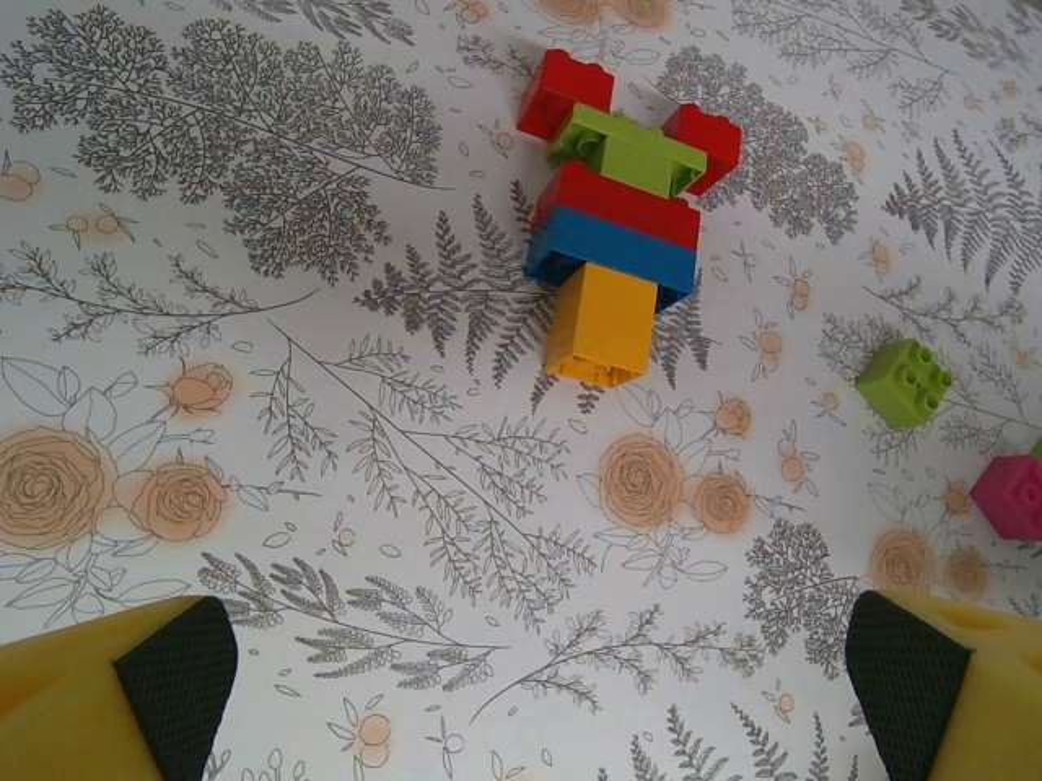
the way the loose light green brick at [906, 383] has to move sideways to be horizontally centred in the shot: left.
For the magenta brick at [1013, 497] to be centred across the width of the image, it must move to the left.
